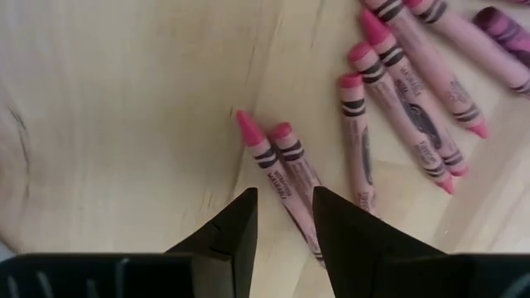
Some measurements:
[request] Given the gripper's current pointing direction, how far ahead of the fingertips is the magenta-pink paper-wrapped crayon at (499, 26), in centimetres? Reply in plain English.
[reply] In the pointing direction, the distance still to close between the jaws and the magenta-pink paper-wrapped crayon at (499, 26) is 1.8 centimetres.
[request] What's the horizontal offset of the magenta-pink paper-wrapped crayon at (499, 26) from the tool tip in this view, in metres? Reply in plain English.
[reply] With respect to the gripper tips, the lateral displacement of the magenta-pink paper-wrapped crayon at (499, 26) is 0.081 metres to the right.
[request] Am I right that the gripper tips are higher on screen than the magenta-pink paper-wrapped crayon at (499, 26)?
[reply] No.
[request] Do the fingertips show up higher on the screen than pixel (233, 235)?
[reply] Yes.
